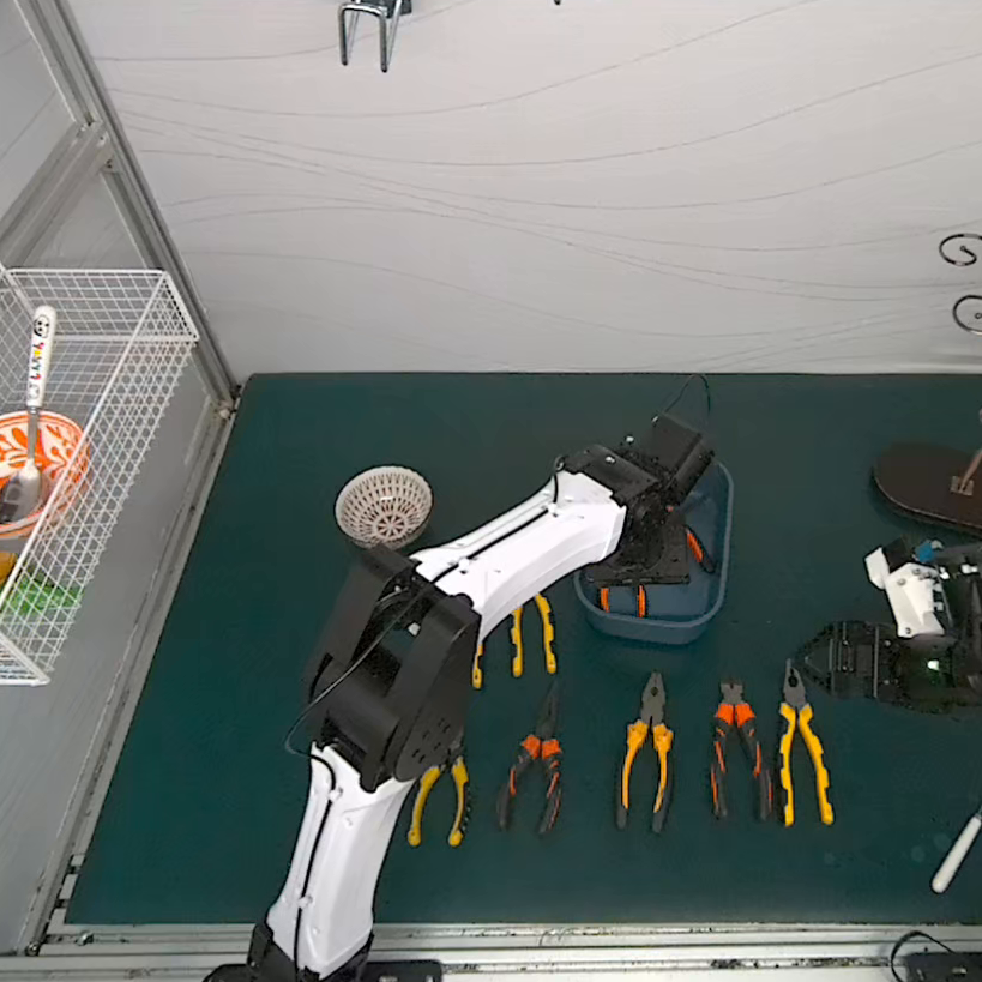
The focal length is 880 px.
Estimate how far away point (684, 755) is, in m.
0.89
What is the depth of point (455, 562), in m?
0.58
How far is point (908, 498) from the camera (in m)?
1.10
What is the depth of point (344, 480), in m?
1.05
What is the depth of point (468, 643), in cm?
52.5
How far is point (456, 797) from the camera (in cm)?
85.9
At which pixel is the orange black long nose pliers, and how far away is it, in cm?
(534, 748), 88.8 cm
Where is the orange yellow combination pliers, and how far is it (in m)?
(652, 721), 0.908 m
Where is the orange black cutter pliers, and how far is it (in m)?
(734, 714), 0.914 m
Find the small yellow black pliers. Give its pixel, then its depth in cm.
(795, 712), 91.4 cm
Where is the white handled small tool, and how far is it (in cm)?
(974, 825), 84.1 cm
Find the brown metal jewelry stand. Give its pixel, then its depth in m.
(925, 481), 1.110 m
